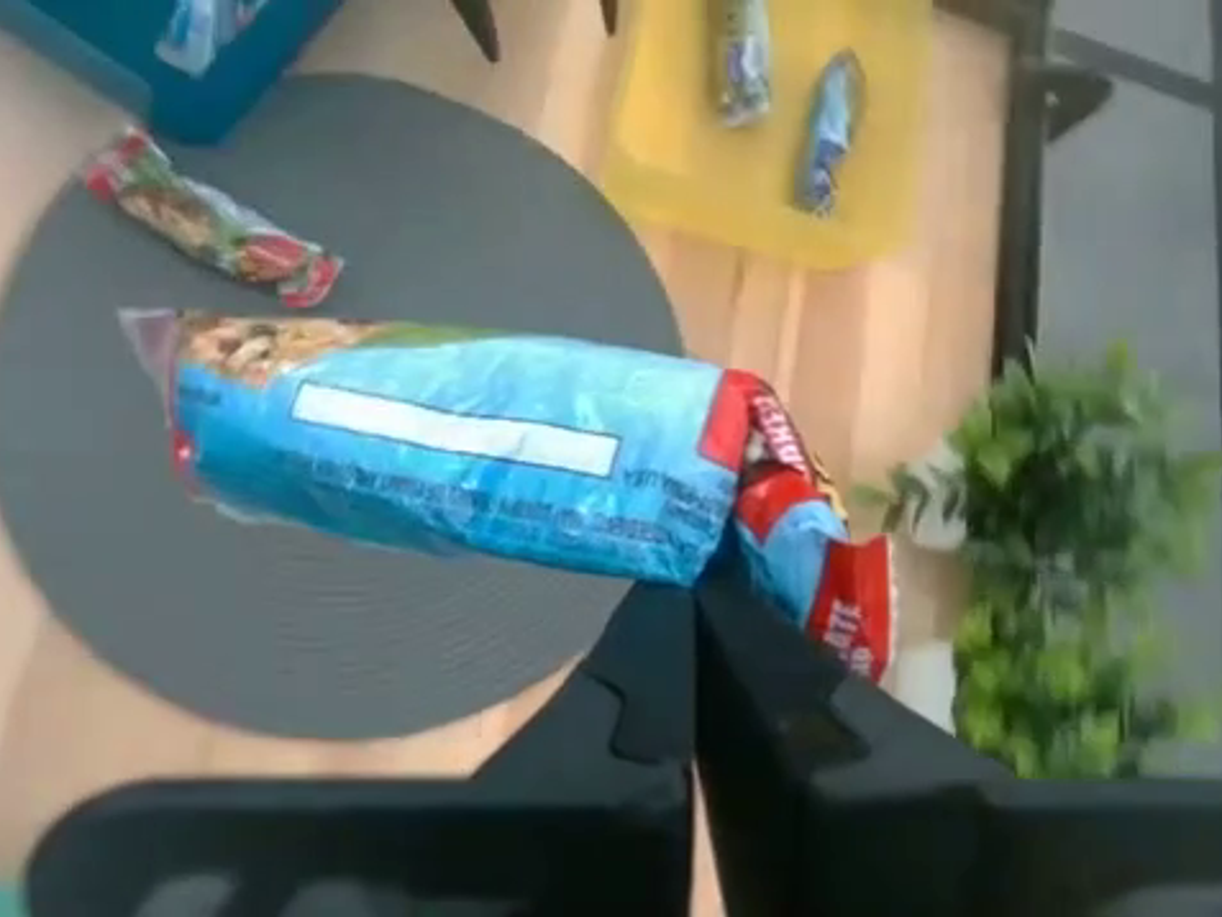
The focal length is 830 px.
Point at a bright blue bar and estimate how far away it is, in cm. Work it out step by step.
Location: (454, 457)
Opposite edges: (488, 554), (544, 335)
Span in pixels = √((544 − 488)² + (554 − 335)²) = 226 px
Real span ≈ 3.1 cm
Distance from the camera = focal length × real span / span in pixels = 830 × 3.1 / 226 = 11.4 cm
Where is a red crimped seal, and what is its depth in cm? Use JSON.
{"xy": [851, 605], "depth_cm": 9.4}
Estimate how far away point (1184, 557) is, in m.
0.384
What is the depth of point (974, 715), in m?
0.414
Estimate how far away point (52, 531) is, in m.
0.405
